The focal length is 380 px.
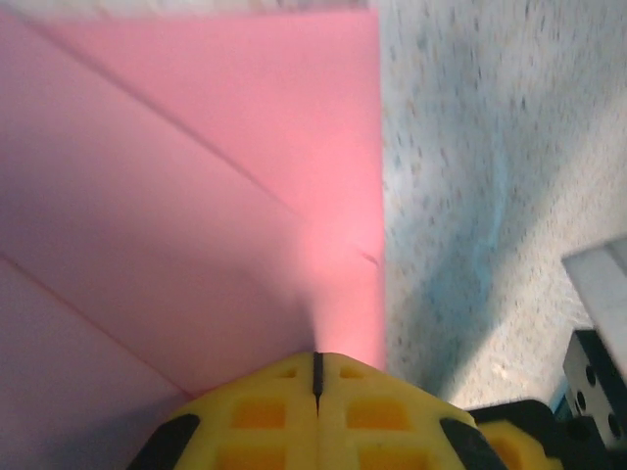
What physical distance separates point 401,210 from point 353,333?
37mm

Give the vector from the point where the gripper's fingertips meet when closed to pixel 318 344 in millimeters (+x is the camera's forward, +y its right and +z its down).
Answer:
(3, 0, -7)

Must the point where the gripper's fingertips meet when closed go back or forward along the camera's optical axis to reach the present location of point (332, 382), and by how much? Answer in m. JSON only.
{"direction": "back", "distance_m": 0.019}

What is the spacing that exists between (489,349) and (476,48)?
14.2 centimetres

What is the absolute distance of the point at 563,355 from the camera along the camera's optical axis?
33.1 cm

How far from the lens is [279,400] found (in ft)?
0.229

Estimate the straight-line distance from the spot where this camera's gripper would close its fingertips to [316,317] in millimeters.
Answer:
14

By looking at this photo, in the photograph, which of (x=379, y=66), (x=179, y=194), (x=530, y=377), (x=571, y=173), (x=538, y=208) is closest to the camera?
(x=179, y=194)

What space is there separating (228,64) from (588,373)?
0.468 feet

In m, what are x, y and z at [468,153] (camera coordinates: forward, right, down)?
(0.124, 0.051, -0.027)

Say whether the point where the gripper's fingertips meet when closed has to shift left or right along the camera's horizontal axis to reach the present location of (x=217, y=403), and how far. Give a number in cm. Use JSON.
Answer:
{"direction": "left", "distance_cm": 1.8}

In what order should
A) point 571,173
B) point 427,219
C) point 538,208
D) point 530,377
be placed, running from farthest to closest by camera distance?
point 530,377 → point 571,173 → point 538,208 → point 427,219

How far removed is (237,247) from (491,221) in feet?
0.379

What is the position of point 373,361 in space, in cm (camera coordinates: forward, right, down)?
(11.7, 1.8, 3.9)

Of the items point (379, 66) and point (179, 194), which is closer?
point (179, 194)

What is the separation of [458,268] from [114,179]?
0.396 feet

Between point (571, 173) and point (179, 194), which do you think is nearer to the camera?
point (179, 194)

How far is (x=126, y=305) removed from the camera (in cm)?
6.1

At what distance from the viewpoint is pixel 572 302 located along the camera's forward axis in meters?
0.301

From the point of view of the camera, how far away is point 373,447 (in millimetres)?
57

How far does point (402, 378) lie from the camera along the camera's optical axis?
13.2cm

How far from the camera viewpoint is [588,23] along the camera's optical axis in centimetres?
17.0

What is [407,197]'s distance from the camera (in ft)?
0.349

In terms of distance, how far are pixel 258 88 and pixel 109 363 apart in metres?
0.052

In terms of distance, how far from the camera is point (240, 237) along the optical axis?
7.2 cm

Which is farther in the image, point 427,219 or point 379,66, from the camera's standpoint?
point 427,219

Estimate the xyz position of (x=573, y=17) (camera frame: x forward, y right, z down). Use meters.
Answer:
(0.156, 0.108, -0.090)
